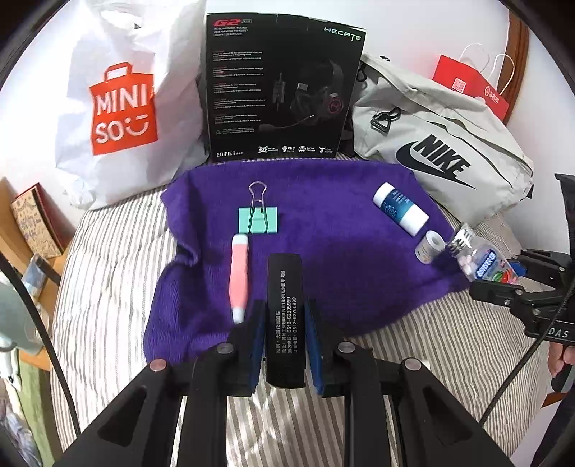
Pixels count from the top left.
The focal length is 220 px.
depth reading for the black box at 280,86 (centimetres) = 23.7
lens-to-pink pen at 239,276 distance (centimetres) = 19.3
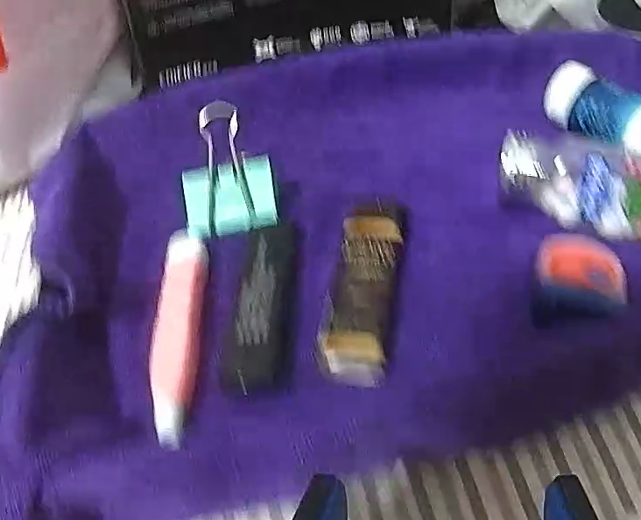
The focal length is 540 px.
depth reading for the teal binder clip at 231,195 (centimetres) = 23.8
lens-to-black tube at 259,313 distance (centimetres) = 19.3
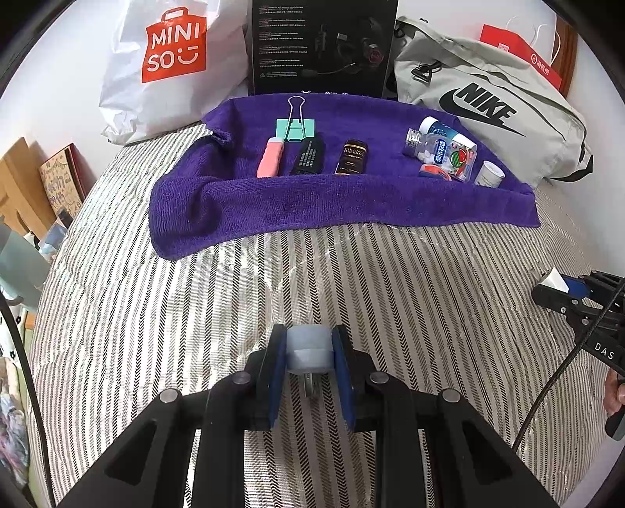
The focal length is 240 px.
depth reading for the orange tin at 434,171 (centimetres) = 18.4
lens-to-brown box at 352,156 distance (centimetres) = 19.9
